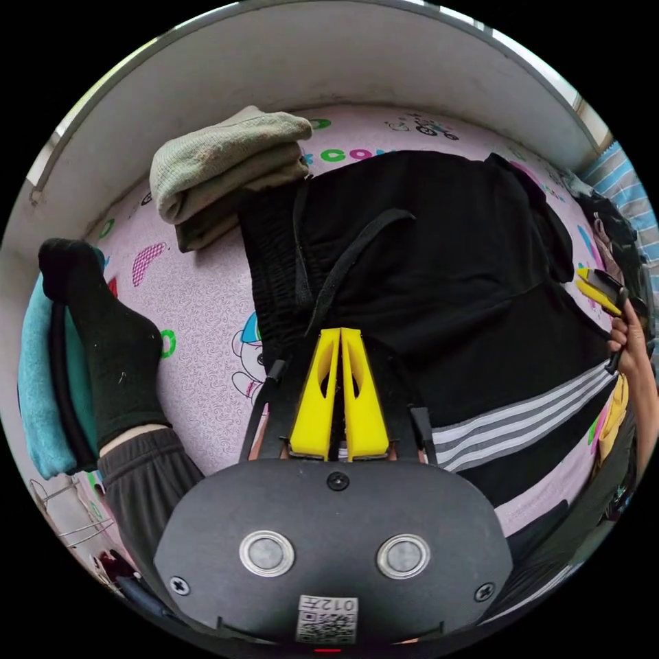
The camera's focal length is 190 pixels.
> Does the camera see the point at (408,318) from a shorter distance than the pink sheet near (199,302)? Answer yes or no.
Yes
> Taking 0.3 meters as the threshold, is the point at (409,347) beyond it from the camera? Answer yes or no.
No
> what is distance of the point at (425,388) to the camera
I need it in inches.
6.6 inches
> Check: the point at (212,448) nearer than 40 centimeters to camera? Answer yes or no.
Yes
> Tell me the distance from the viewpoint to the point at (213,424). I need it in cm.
18.2 centimeters
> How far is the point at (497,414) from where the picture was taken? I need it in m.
0.164 meters
